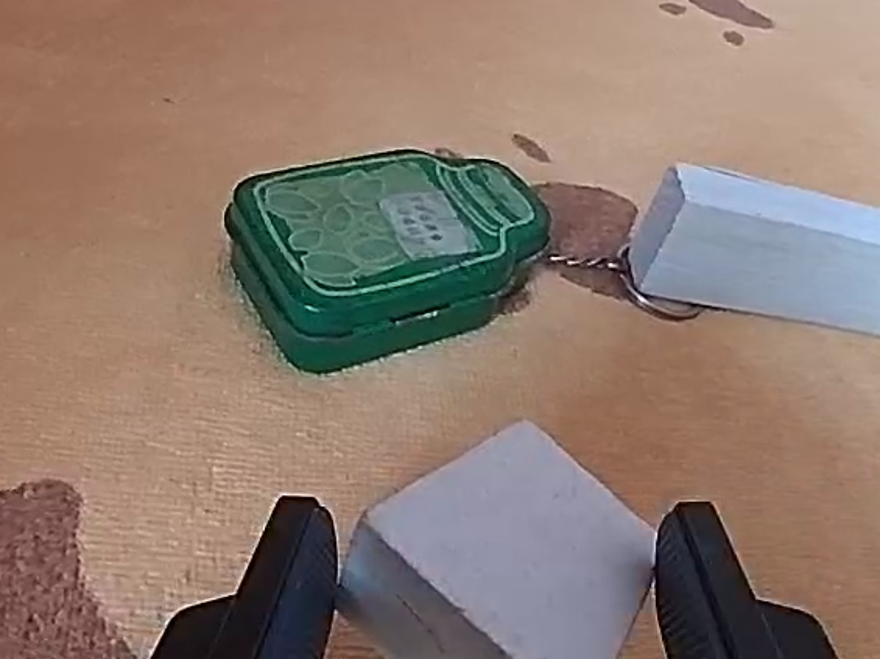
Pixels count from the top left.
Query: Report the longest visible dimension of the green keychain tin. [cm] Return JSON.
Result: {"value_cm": 6.7}
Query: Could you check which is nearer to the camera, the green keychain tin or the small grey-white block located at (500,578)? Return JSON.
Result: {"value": "small grey-white block"}
